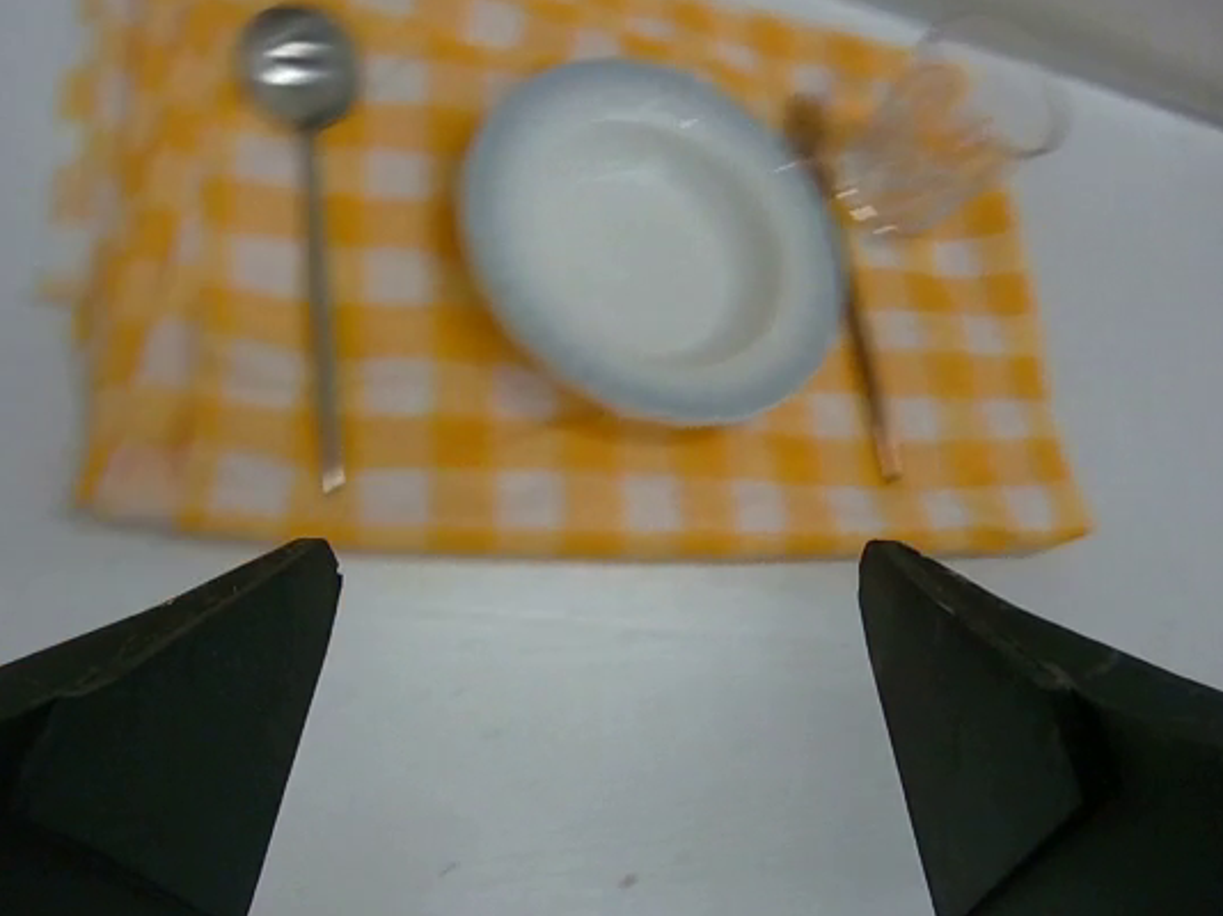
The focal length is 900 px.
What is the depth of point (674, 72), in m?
0.419
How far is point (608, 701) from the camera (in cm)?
36.2
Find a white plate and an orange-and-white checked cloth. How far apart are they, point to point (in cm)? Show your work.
White plate: at (651, 243), depth: about 41.8 cm
Orange-and-white checked cloth: at (472, 459), depth: about 35.3 cm
Difference across the image: about 12.3 cm
Depth difference = 41.8 - 35.3 = 6.5 cm
Total distance = sqrt(difference across the image^2 + depth difference^2) = sqrt(12.3^2 + 6.5^2) = 13.9 cm
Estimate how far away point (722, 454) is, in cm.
39.4
